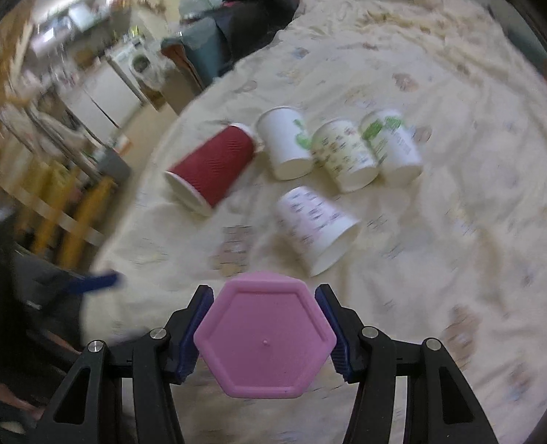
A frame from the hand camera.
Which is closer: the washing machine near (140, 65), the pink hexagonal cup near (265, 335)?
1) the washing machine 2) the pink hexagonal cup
2
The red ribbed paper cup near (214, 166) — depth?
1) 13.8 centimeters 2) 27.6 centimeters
2
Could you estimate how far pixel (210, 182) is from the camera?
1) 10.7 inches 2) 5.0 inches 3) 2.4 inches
1
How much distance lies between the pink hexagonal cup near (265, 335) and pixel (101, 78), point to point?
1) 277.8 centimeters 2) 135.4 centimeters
1
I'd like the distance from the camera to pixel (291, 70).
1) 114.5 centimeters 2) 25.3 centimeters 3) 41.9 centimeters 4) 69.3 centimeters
3
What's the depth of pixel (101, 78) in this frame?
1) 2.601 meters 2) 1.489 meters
2
